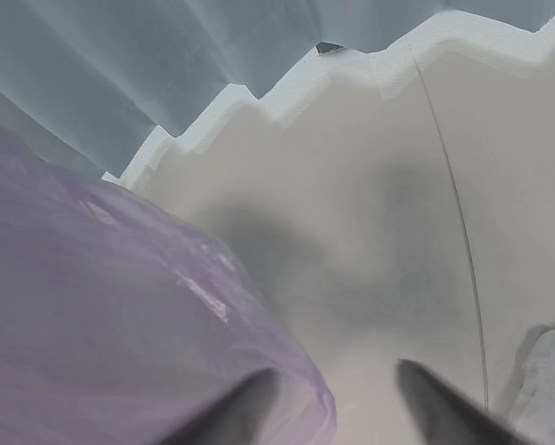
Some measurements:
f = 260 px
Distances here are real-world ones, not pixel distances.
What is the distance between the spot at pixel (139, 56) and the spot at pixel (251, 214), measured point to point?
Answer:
Around 31.4 centimeters, point to point.
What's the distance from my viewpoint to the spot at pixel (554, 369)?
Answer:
Around 7.8 centimeters.
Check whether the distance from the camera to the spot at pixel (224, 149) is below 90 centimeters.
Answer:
Yes.
